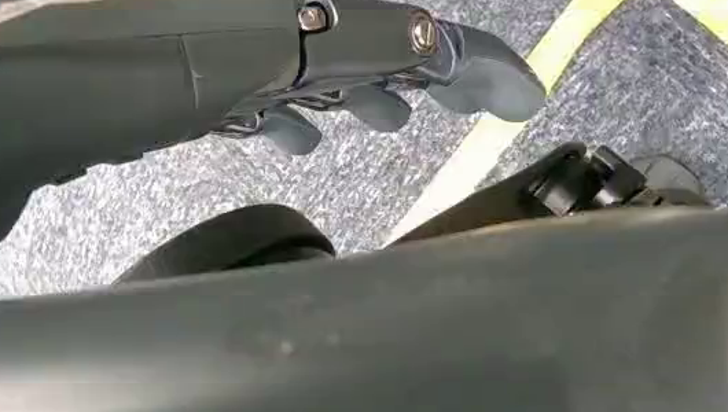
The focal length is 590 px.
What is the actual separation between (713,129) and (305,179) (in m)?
0.463

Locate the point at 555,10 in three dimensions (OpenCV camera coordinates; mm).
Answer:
(191, -194, 599)

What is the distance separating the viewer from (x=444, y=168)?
26.56 inches

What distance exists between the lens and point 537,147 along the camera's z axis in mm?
619

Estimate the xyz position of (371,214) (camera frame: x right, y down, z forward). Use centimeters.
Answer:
(0.9, 1.2, 72.7)

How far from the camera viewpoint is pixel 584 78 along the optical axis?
1.940 feet

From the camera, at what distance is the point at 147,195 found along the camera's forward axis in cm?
92.9

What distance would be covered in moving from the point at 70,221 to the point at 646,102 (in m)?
0.921

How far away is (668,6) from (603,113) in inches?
4.25

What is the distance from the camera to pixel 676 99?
550 mm

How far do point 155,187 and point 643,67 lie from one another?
0.693 meters

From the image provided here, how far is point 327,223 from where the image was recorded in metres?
0.759

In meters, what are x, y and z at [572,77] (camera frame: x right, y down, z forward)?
(0.209, -0.128, 0.597)

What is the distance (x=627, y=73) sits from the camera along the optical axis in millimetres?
571

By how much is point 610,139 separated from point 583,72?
0.237ft

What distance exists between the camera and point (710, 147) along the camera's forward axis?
539 millimetres

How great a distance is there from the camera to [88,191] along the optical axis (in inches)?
39.45

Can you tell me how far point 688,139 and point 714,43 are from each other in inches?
3.39
